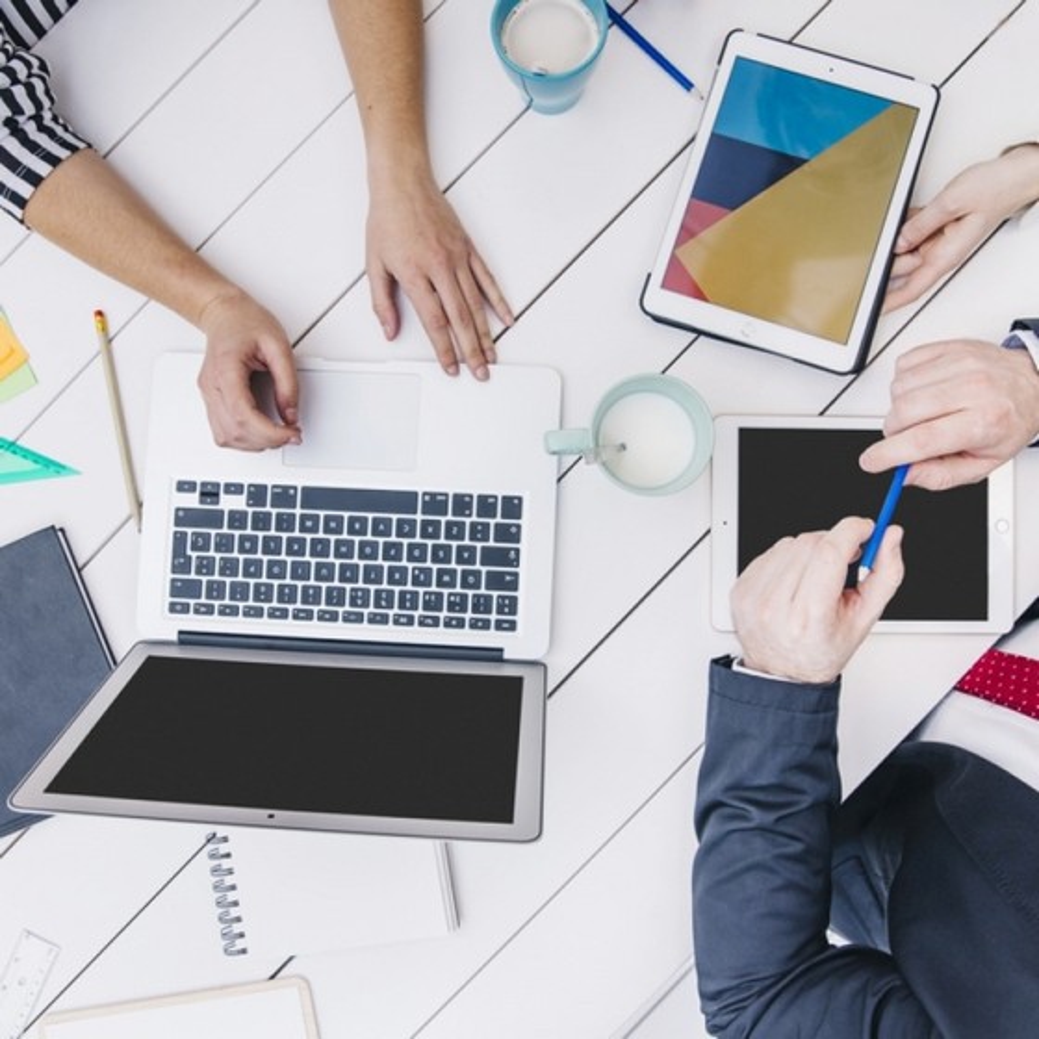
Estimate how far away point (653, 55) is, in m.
0.935
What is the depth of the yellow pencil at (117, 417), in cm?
94.7
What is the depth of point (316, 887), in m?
0.924
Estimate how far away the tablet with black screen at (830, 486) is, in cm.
90.3
